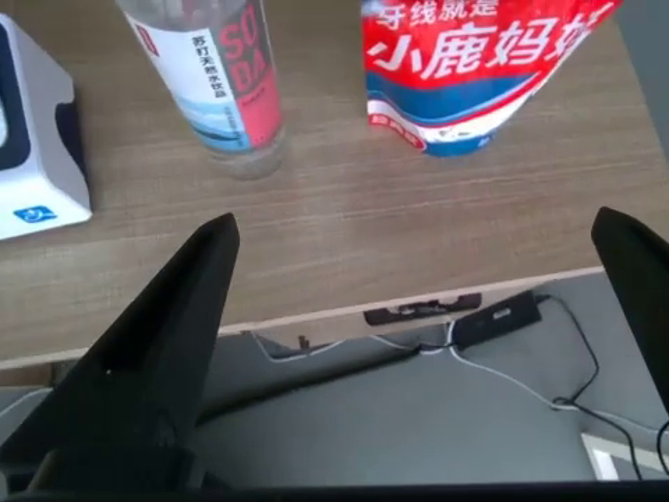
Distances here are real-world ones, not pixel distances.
Query: Distance from the spot at (556, 448) to the spot at (283, 299)? Answer in a sentence.
Result: The spot at (283, 299) and the spot at (556, 448) are 38.7 inches apart.
Query: What is the distance between the spot at (158, 135) and the spot at (291, 109), measured point to point? Answer in a sentence.
Result: Going straight from the spot at (158, 135) to the spot at (291, 109) covers 3.8 inches.
Query: please estimate depth for the spot at (283, 299)
Answer in a sentence.
Result: The distance from the camera to the spot at (283, 299) comes out to 12.2 inches.
Query: which one closer to camera, the spot at (399, 368) or the spot at (657, 207)? Answer in a sentence.
Result: Of the two, the spot at (399, 368) and the spot at (657, 207), the one nearest the camera is the spot at (657, 207).
Query: distance from camera to the spot at (291, 109)? Answer in a sentence.
Result: Along the camera's viewing axis, the spot at (291, 109) is 13.5 inches out.
Query: How far back from the lens is the spot at (580, 389)? Answer in a sentence.
Result: The spot at (580, 389) is at a depth of 40.5 inches.
